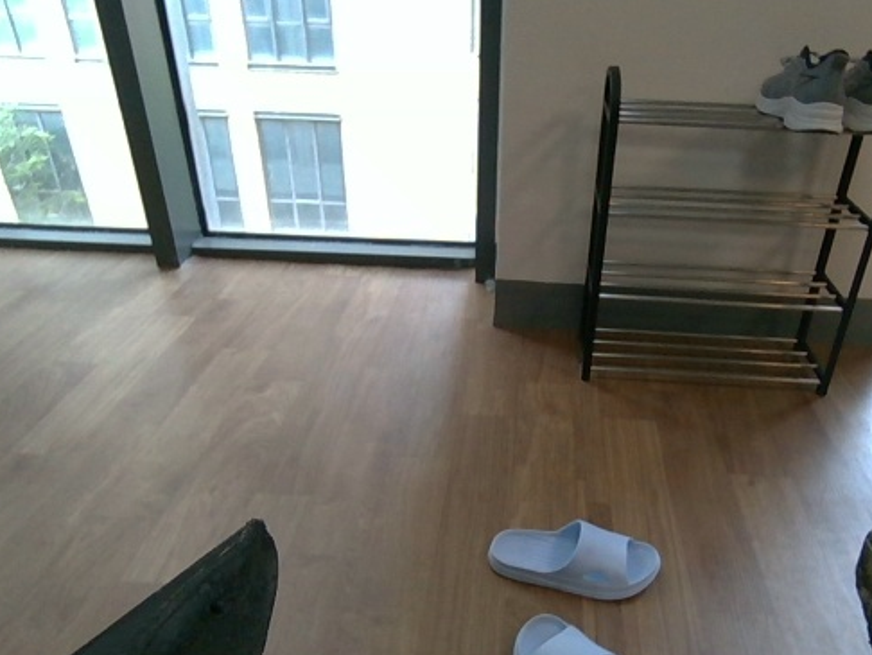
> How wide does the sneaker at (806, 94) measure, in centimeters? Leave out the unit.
12.2
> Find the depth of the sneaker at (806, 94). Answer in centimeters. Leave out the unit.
105.1
